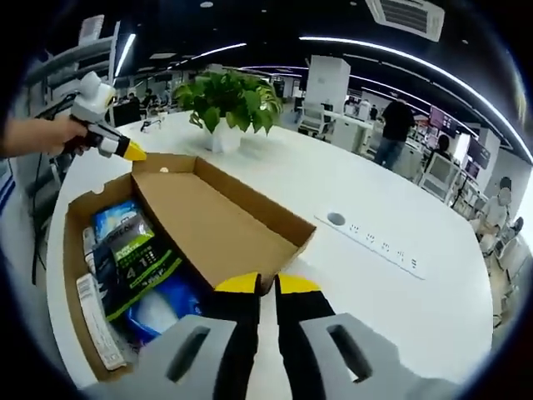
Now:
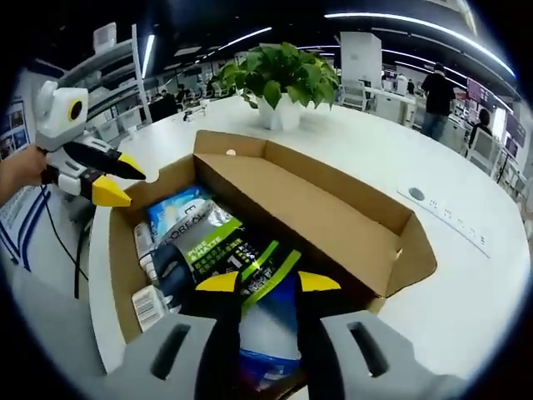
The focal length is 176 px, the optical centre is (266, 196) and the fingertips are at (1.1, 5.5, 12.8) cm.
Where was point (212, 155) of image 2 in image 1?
[146, 173]
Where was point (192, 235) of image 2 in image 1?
[122, 240]
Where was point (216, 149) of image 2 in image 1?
[150, 168]
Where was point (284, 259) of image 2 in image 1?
[172, 263]
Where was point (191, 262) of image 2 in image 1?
[117, 260]
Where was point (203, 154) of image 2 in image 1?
[138, 173]
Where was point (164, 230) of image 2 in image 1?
[104, 234]
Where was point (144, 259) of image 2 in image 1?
[88, 256]
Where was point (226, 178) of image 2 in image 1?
[145, 198]
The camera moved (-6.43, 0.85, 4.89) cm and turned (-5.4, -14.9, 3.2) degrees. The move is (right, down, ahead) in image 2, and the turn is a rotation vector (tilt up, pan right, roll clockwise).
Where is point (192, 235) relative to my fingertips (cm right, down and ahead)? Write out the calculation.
Match in image 1: (122, 240)
Lens distortion: too large to triangulate
Depth by eye ≈ 18.3 cm
Right of the camera ≈ -8.4 cm
Down from the camera ≈ 4.4 cm
From the fingertips = (right, down, depth) - fingertips = (-8.4, 4.4, 18.3) - (1.1, 5.5, 12.8) = (-9.5, -1.1, 5.5) cm
If I closed now, would that point be between the fingertips? no
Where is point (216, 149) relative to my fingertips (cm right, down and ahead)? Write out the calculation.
Match in image 1: (150, 168)
Lens distortion: too large to triangulate
Depth by eye ≈ 28.4 cm
Right of the camera ≈ -8.7 cm
Down from the camera ≈ -8.1 cm
From the fingertips = (right, down, depth) - fingertips = (-8.7, -8.1, 28.4) - (1.1, 5.5, 12.8) = (-9.8, -13.6, 15.6) cm
If I closed now, would that point be between the fingertips? no
